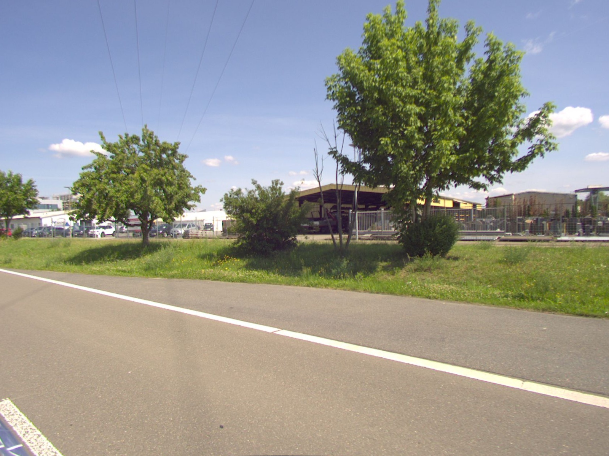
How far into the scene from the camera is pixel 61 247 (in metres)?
23.6

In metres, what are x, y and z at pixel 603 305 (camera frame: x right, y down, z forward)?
(5.35, 1.35, 7.14)

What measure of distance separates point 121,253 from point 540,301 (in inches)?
680

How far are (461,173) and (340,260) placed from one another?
453 centimetres

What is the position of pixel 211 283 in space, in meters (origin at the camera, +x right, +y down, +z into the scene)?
(-2.78, 1.62, 11.20)

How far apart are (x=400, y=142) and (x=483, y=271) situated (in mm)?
3851

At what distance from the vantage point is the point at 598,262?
387 inches

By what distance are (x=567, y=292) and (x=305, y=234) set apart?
8.69 meters

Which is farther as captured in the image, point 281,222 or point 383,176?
point 281,222

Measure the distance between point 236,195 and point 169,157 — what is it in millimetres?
5411

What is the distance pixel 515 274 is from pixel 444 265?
173 centimetres

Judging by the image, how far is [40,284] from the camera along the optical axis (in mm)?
11300

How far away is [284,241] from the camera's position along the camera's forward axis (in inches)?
553

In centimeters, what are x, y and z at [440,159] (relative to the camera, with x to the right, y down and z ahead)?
(392, -194, 1126)

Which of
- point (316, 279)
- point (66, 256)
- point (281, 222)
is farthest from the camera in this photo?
point (66, 256)

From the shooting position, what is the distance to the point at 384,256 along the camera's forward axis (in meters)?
12.1

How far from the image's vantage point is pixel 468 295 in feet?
27.1

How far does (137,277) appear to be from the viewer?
1293 cm

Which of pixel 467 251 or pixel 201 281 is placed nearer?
pixel 201 281

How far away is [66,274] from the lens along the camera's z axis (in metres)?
14.2

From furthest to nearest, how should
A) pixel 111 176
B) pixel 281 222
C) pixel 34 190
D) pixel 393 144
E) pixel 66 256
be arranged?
pixel 34 190
pixel 66 256
pixel 111 176
pixel 281 222
pixel 393 144

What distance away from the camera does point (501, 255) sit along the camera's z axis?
38.6ft

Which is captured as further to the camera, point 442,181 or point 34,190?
point 34,190
